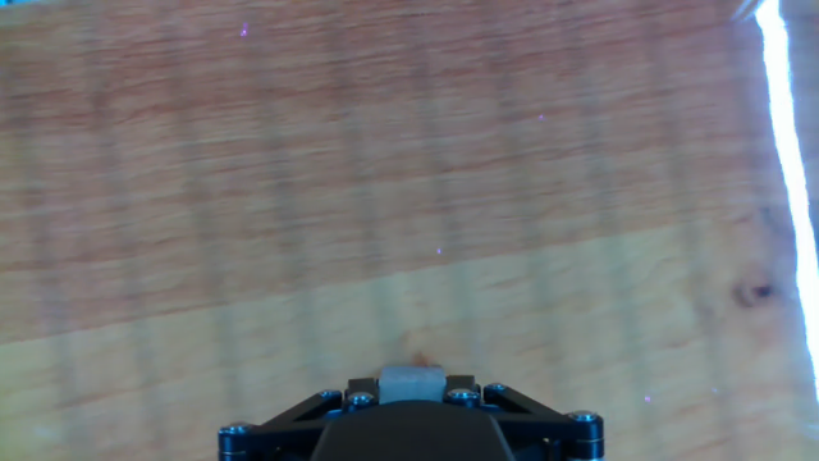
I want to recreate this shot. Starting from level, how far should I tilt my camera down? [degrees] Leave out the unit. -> 88
